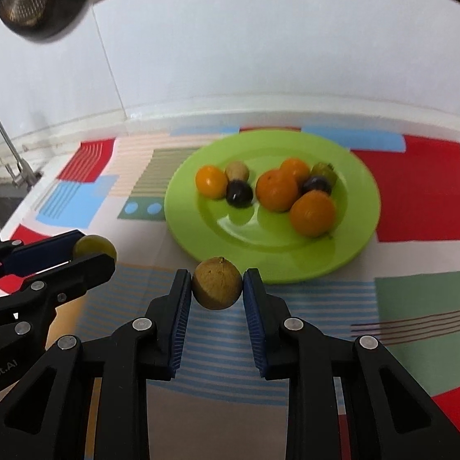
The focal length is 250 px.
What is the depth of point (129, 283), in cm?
21.4
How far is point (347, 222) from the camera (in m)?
0.206
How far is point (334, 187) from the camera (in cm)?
24.4
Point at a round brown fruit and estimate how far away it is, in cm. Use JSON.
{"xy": [216, 278], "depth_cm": 10.7}
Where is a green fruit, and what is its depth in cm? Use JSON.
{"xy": [88, 245], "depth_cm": 13.2}
